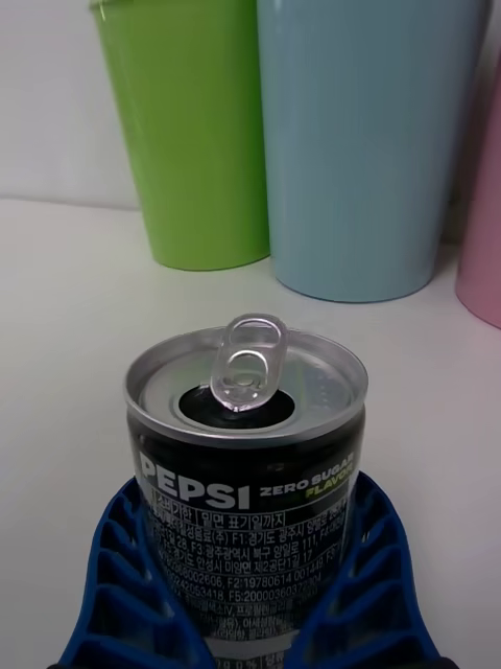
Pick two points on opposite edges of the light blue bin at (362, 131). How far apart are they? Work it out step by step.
Real size ≈ 13.3 cm
Edges: (266, 151), (455, 151)
Size in the image = 455 − 266 = 189 px
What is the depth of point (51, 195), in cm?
67.6
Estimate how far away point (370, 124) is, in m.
0.258
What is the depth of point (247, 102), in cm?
33.0
